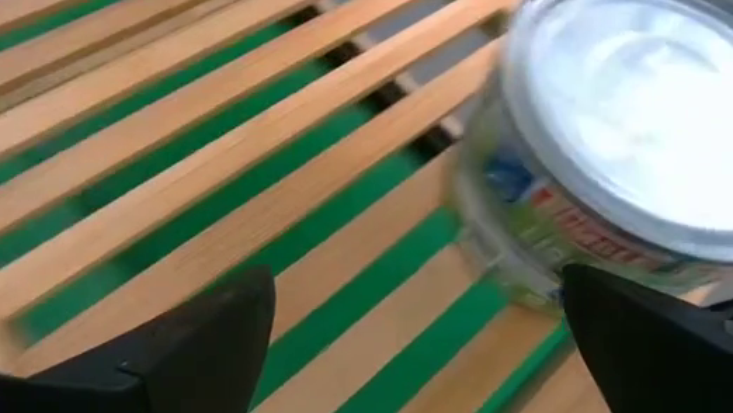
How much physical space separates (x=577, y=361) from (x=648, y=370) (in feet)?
0.244

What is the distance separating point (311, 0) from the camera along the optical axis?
0.198 meters

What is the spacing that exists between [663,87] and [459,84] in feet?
0.259

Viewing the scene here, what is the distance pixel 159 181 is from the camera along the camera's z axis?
0.505 ft

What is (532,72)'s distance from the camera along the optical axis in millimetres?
122

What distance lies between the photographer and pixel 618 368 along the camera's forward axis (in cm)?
8.5

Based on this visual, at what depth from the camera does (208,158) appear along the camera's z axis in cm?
15.9

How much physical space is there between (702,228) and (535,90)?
5.2cm

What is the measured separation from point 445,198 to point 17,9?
0.601ft

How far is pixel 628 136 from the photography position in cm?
11.6

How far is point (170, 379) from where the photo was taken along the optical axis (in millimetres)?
64

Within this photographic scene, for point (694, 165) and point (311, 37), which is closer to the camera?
point (694, 165)

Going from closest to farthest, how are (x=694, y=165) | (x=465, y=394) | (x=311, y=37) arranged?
(x=694, y=165) < (x=465, y=394) < (x=311, y=37)

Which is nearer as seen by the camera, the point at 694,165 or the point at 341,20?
the point at 694,165

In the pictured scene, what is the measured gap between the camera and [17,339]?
0.135 m

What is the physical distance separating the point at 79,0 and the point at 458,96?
0.160 metres

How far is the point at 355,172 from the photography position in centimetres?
16.4

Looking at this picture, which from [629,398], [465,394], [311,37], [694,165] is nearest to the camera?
[629,398]

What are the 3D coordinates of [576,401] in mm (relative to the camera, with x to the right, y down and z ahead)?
(66, 61, 141)

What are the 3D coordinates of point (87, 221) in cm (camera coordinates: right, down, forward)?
(-8.9, 0.5, 14.7)

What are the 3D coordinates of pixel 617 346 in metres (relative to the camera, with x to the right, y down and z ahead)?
(0.047, 0.026, 0.085)

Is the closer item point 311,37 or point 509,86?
point 509,86

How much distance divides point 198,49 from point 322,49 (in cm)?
4.8
